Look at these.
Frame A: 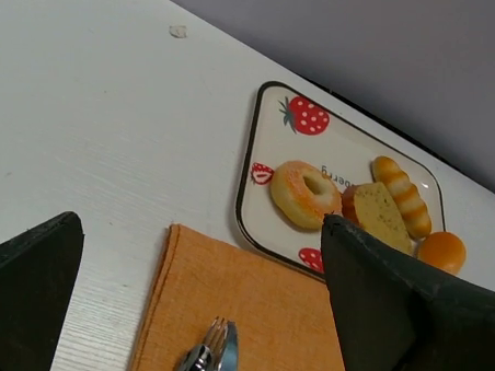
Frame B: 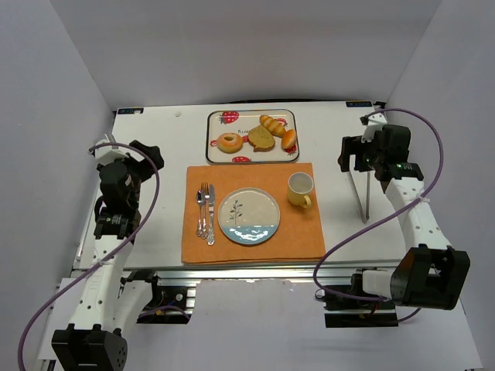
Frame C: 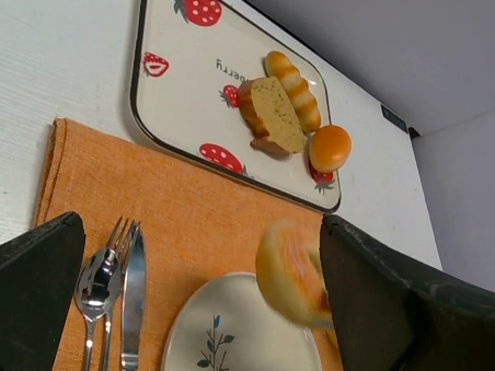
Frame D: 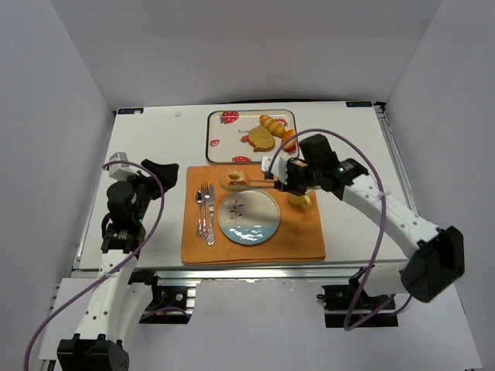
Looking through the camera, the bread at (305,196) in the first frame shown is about 51.2 centimetres away.
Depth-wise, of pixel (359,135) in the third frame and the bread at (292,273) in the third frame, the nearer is the bread at (292,273) in the third frame.
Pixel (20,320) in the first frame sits 10.0 centimetres from the camera.
